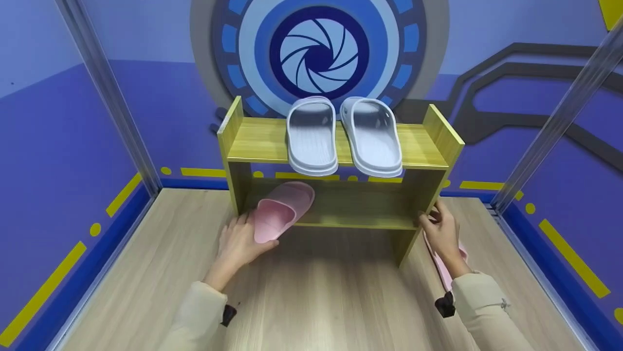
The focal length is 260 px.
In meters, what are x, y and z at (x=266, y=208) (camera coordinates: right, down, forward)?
(-0.092, 0.085, 0.578)

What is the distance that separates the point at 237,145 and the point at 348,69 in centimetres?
35.5

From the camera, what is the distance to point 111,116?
28.11 inches

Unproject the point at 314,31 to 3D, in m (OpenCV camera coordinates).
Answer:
(0.015, -0.323, 0.596)

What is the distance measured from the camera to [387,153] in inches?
18.20

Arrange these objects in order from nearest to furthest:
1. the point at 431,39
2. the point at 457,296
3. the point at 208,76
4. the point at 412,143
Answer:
the point at 457,296 → the point at 412,143 → the point at 431,39 → the point at 208,76

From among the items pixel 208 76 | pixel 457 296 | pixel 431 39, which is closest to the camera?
pixel 457 296

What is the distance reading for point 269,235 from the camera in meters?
0.527

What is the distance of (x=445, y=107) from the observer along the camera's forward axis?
717 millimetres

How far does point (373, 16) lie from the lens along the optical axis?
0.568m

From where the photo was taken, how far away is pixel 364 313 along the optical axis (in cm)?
59.8

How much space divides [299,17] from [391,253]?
0.642 meters

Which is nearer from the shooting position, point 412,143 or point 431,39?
point 412,143

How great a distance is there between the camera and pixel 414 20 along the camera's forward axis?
1.877 feet

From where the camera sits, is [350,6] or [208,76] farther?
[208,76]

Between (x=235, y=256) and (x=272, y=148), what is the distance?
0.202 metres

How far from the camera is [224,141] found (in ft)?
1.487

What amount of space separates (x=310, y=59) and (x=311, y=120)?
192mm

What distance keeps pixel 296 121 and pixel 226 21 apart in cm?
28.6

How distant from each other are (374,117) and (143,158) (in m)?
0.725

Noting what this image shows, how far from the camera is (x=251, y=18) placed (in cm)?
57.9

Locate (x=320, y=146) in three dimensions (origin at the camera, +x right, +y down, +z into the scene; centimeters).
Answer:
(2.3, -4.4, 46.8)
